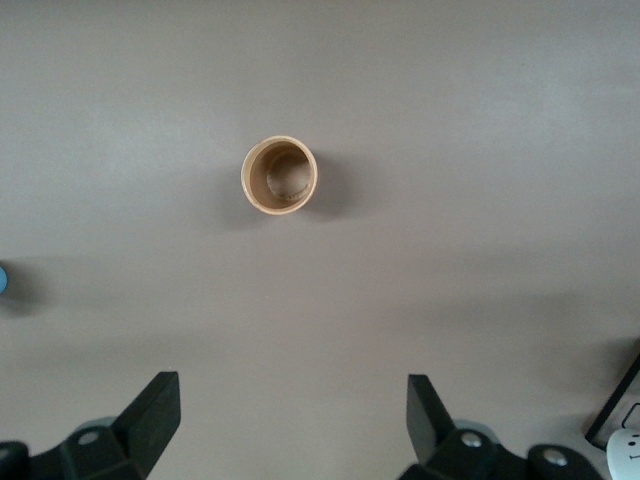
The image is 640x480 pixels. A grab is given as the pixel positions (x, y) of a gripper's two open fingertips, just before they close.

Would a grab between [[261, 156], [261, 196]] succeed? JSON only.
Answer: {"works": false, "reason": "too_narrow"}

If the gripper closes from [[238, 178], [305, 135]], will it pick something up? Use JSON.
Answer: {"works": true}

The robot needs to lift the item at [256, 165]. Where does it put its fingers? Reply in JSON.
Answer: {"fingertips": [[250, 146], [285, 219]]}

